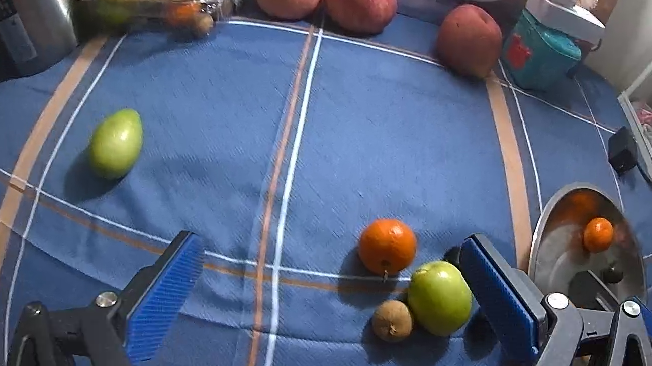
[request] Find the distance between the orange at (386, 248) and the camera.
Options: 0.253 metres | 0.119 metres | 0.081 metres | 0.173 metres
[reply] 0.173 metres
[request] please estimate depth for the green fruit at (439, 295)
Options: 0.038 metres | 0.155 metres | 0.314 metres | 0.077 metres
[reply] 0.155 metres
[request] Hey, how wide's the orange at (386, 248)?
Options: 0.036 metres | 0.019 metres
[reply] 0.036 metres
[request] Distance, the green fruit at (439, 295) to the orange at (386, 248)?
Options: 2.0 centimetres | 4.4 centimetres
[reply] 4.4 centimetres
